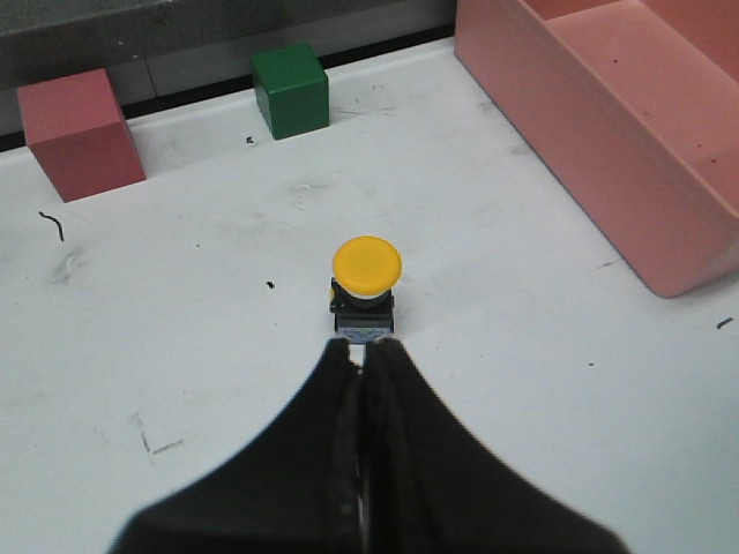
how far away is the spot at column 378, row 92 from the camera in this shot
A: 33 cm B: 50 cm
-> B
Which one is deeper in the image, the spot at column 146, row 208 or the spot at column 418, row 431?
A: the spot at column 146, row 208 B: the spot at column 418, row 431
-> A
Tell me by how much the spot at column 676, row 157 is farther from the camera than the spot at column 517, row 518.
A: 26 cm B: 16 cm C: 6 cm D: 9 cm
-> A
Estimate depth: the spot at column 624, row 357.
A: 36 cm B: 66 cm
-> A
Along the viewing direction, how far away is the spot at column 186, row 305?
A: 74 cm B: 37 cm
-> B
